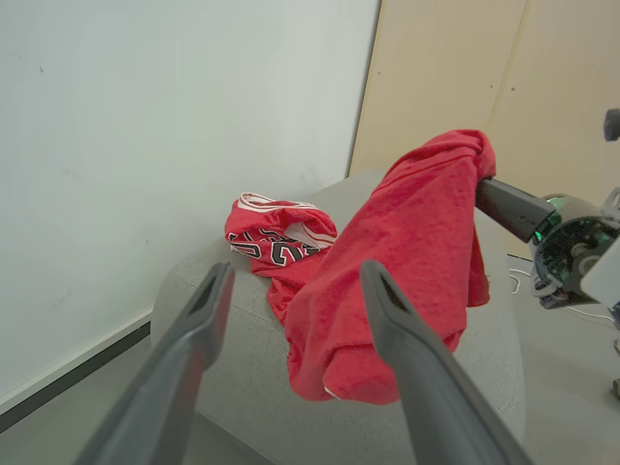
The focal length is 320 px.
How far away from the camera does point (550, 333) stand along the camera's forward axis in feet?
3.217

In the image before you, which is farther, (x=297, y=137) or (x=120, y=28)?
(x=297, y=137)

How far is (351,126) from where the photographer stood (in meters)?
1.549

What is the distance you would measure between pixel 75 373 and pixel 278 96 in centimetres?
89.0

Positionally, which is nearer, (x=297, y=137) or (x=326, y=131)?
(x=297, y=137)

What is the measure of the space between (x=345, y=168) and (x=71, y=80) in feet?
4.322

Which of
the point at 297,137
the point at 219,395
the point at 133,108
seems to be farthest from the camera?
the point at 297,137

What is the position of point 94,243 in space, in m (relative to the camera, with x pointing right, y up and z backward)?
(-0.417, -0.022, -0.575)

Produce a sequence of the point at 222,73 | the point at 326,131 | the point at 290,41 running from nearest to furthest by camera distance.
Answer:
the point at 222,73
the point at 290,41
the point at 326,131

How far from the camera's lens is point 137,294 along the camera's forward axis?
69.8 centimetres

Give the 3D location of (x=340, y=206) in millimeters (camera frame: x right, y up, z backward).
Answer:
(70, 58, -740)

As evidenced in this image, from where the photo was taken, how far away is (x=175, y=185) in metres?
0.716

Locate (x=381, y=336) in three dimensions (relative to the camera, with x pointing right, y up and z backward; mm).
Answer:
(19, -28, -85)

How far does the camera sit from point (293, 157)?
3.774 feet

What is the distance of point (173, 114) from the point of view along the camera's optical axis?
656mm

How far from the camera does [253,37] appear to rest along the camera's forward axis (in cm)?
80.0

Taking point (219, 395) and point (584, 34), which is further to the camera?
point (584, 34)

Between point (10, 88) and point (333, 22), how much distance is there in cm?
102.4

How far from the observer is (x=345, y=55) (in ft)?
4.174

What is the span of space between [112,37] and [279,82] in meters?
0.519

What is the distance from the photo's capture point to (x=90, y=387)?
0.600 m

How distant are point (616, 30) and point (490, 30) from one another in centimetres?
41.0

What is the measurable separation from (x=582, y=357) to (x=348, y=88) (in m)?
1.261
